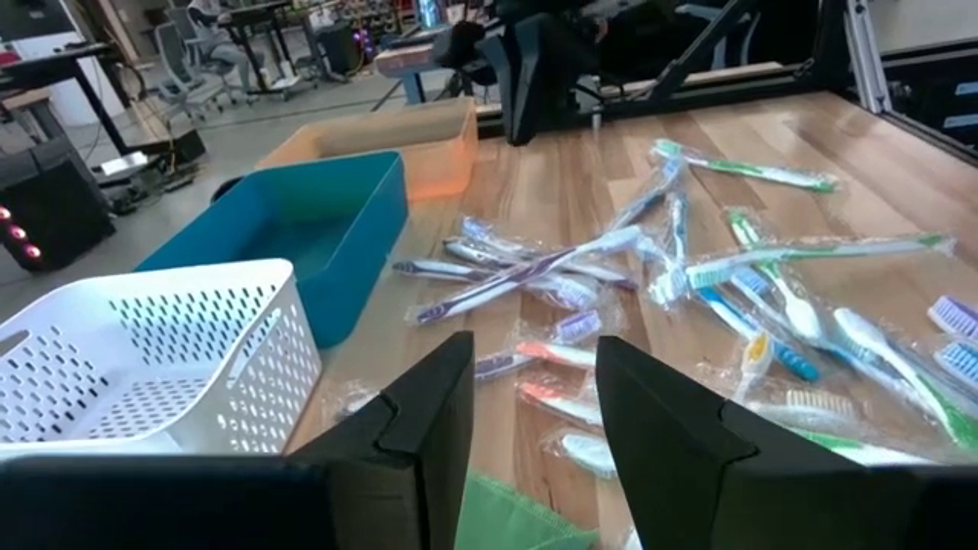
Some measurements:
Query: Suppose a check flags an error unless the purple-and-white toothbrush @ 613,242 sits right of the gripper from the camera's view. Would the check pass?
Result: yes
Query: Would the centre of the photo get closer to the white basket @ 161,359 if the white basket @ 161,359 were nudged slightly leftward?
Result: no
